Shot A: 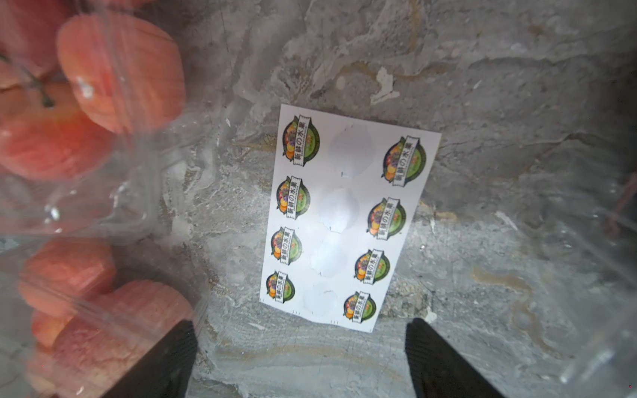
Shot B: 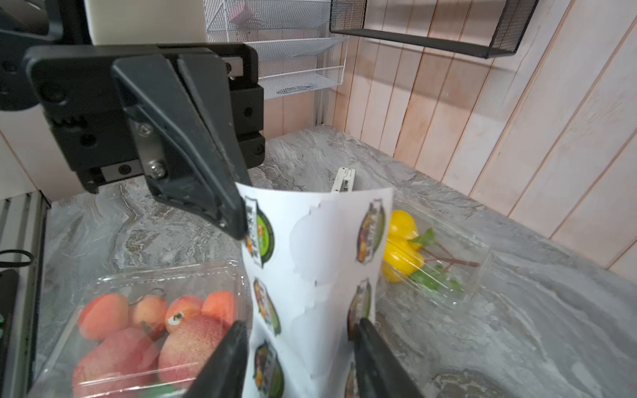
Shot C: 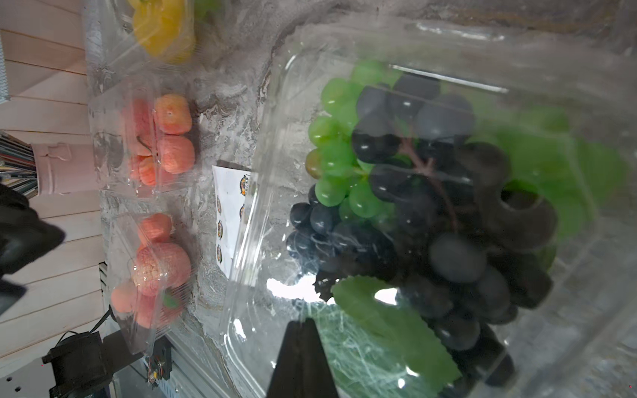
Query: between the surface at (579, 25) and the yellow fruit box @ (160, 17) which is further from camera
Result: The yellow fruit box @ (160, 17)
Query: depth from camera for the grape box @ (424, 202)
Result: 10.0 cm
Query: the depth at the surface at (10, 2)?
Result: 46.3 cm
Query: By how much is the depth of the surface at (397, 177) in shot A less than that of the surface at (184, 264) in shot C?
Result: 20.8 cm
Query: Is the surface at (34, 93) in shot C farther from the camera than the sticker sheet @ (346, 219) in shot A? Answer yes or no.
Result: Yes
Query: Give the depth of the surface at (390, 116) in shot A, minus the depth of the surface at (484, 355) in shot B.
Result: -19.6 cm
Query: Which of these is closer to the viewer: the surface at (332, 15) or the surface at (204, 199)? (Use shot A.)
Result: The surface at (332, 15)
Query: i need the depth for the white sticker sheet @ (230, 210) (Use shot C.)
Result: 28.5 cm
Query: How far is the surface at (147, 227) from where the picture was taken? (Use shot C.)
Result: 33.4 cm
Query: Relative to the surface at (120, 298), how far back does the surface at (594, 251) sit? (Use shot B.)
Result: 20.2 cm
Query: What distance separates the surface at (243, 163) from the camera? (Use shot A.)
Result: 13.4 cm
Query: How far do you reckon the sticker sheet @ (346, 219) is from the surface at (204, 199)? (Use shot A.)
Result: 8.3 cm
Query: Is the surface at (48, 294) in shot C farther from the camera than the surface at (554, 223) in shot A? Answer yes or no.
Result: Yes
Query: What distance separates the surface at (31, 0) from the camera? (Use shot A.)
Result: 8.5 cm
